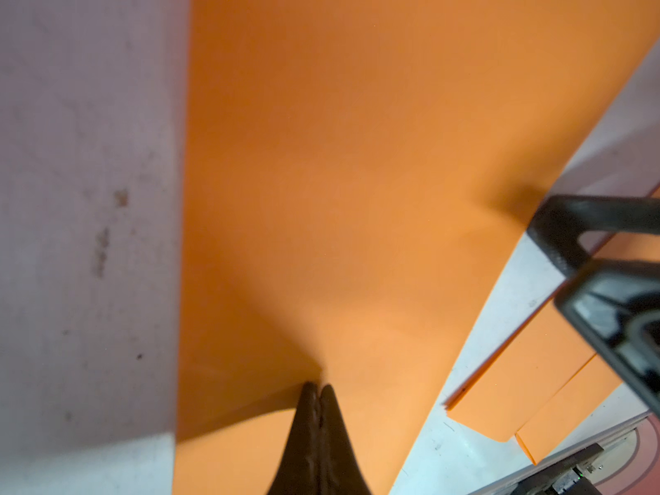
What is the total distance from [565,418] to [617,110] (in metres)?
0.248

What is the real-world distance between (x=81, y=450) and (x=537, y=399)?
24.2 cm

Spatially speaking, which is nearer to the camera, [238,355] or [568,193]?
[238,355]

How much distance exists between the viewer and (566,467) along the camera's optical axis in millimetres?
369

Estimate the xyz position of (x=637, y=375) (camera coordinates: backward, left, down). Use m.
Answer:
(-0.079, -0.081, 0.032)

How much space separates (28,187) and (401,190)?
0.071 meters

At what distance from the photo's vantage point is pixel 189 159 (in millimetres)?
49

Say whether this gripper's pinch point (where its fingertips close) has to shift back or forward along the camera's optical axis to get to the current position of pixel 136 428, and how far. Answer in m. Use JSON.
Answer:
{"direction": "back", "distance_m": 0.023}

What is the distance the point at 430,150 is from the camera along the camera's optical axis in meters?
0.066

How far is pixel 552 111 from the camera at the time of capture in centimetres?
7.3

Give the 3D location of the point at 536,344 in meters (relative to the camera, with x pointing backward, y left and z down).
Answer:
(-0.154, -0.109, 0.048)

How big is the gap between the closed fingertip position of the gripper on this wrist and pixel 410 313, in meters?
0.043

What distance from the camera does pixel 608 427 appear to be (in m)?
0.401

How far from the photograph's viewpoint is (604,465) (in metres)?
0.563

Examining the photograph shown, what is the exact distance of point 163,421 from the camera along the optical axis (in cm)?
7.5

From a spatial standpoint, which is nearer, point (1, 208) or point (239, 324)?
point (1, 208)

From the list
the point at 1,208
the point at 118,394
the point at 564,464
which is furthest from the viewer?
the point at 564,464

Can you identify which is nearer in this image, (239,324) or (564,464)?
(239,324)

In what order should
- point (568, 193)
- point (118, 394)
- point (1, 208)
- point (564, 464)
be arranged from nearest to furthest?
1. point (1, 208)
2. point (118, 394)
3. point (568, 193)
4. point (564, 464)

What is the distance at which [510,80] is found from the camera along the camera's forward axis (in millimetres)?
64

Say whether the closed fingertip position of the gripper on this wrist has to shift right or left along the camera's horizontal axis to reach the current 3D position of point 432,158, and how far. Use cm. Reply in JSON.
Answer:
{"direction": "right", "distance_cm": 3.0}

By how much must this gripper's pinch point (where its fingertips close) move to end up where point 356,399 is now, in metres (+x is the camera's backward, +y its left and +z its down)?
(-0.013, -0.015, 0.006)

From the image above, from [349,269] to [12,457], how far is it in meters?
0.090

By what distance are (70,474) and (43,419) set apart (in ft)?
0.072

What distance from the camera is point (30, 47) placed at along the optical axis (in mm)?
35

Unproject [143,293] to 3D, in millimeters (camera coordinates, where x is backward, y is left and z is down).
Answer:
(-57, 40, 9)
